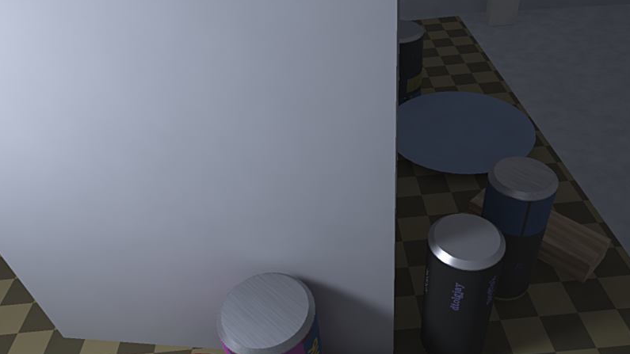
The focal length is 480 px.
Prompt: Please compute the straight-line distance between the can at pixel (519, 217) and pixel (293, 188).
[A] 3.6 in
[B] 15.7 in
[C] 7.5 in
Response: [C] 7.5 in

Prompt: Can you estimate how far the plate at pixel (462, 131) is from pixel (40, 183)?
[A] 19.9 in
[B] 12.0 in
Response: [A] 19.9 in

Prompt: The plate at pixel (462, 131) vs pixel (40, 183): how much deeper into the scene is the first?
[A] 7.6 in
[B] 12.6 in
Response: [B] 12.6 in

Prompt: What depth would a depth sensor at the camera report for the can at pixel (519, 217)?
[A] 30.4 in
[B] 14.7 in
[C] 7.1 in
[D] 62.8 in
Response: [B] 14.7 in

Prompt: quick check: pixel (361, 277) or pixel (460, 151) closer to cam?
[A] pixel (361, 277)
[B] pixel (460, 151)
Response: [A] pixel (361, 277)

